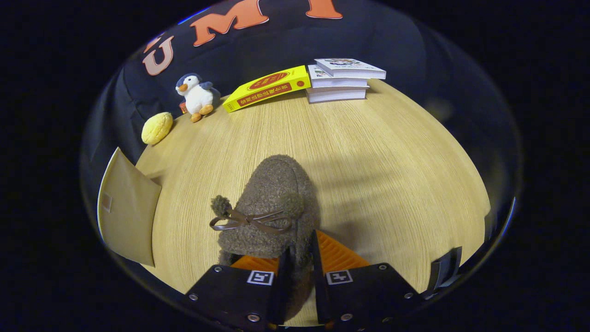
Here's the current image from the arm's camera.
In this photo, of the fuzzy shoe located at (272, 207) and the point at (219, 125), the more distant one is the point at (219, 125).
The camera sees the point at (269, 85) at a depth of 32.7 cm.
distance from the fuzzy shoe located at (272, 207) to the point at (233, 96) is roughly 42.0 cm
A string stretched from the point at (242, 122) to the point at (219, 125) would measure 8.6 cm.
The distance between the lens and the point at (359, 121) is 26.8 cm.
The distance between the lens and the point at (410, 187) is 17.5 cm.
